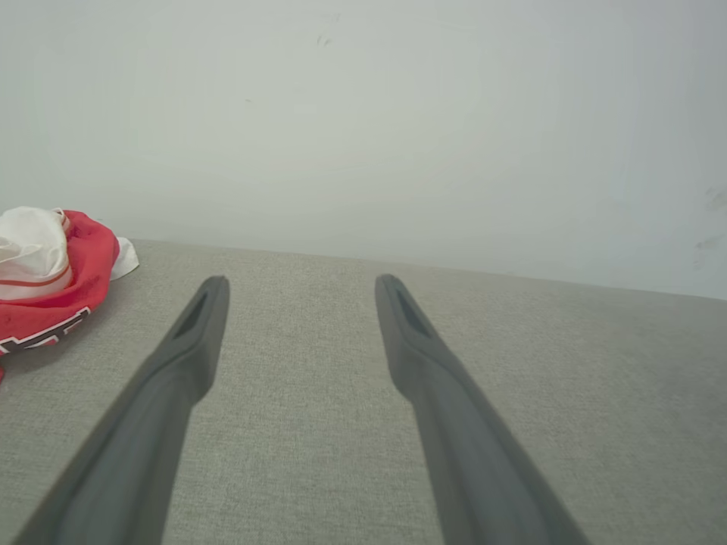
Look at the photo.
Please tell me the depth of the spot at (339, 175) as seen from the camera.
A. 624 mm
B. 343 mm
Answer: A.
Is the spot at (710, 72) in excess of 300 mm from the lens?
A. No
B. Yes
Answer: B.
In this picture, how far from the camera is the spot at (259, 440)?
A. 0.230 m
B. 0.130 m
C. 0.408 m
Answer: A.
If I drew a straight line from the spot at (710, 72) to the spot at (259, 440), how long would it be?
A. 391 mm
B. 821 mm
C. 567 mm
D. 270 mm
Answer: B.
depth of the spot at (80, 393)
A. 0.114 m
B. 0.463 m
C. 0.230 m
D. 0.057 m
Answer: C.
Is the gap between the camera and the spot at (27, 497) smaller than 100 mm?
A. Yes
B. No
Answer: B.
